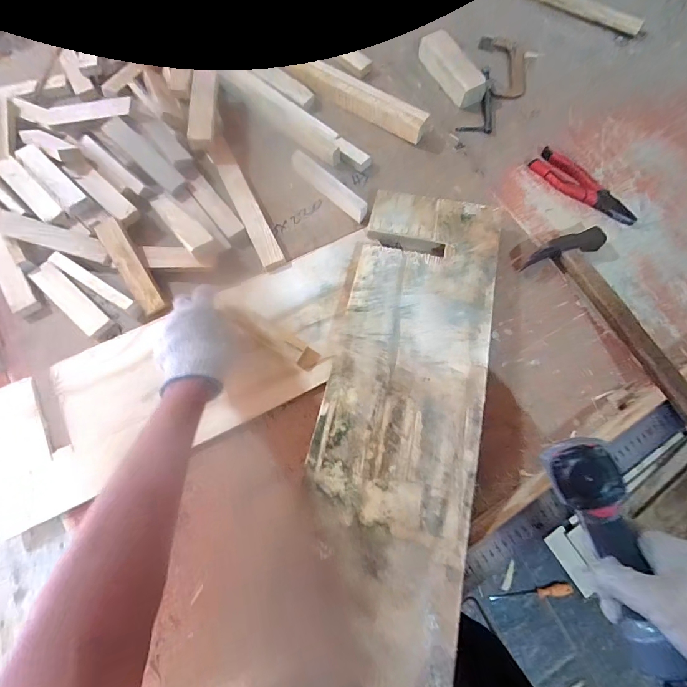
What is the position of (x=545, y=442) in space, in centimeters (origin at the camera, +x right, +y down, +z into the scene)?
(27.8, 13.6, 50.8)

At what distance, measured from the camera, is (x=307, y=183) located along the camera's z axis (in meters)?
0.634

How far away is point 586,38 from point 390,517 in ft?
3.270

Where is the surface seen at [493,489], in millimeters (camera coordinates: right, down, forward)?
(205, 199, 504)

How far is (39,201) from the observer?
577 mm

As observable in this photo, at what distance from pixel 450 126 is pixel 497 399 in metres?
0.513

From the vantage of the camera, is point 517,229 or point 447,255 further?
point 517,229

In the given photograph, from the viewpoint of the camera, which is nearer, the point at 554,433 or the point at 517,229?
the point at 554,433

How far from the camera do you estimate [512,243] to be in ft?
2.002

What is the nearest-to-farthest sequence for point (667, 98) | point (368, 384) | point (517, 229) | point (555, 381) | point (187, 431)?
point (187, 431)
point (368, 384)
point (555, 381)
point (517, 229)
point (667, 98)

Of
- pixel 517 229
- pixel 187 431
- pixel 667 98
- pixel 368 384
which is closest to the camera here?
pixel 187 431

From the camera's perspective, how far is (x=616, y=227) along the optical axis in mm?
621

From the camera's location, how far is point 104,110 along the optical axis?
24.22 inches

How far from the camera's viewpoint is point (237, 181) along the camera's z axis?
0.624 meters

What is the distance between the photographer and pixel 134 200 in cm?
59.9

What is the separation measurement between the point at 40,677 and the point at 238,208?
57.4 cm

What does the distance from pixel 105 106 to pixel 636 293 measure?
92.0 cm

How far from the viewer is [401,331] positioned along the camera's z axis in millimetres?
512

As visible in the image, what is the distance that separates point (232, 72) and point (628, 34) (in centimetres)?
81.1

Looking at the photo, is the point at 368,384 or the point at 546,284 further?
the point at 546,284

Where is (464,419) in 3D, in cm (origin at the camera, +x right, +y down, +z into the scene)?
(15.0, 9.5, 45.8)

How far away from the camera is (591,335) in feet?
1.850

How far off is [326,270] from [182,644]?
0.527 meters
